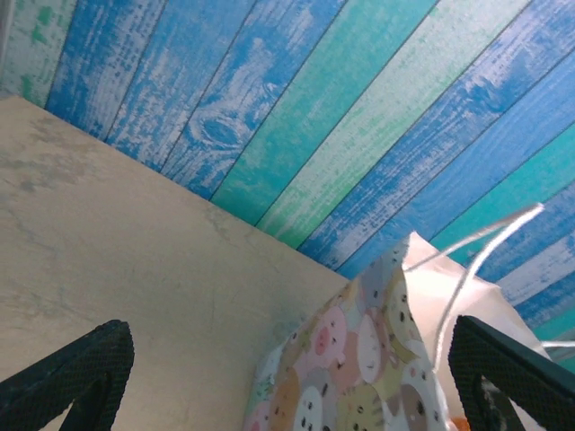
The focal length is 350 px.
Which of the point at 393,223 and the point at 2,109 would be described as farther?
the point at 393,223

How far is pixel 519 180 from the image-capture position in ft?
1.919

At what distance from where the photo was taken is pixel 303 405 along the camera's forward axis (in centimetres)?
28.3

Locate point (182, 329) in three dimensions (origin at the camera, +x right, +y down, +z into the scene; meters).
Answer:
(-0.124, 0.134, 0.410)

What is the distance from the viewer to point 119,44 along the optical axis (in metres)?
0.480

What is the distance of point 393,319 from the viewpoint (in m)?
0.229

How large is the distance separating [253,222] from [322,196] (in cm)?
13.5

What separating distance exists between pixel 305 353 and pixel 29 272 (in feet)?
0.946

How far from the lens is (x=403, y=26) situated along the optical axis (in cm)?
46.2

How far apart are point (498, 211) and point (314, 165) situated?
0.342m

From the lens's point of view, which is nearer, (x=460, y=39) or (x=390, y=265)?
(x=390, y=265)

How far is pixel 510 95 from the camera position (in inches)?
19.98

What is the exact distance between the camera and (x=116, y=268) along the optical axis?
1.348 ft

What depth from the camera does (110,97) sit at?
522mm

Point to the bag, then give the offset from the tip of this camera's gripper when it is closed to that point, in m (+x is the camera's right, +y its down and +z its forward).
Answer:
(377, 360), offset (0.060, 0.065, 0.141)

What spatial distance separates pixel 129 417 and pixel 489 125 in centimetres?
59.8

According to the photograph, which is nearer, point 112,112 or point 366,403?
point 366,403

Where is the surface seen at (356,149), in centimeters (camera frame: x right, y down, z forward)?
(10.8, -10.7, 56.4)
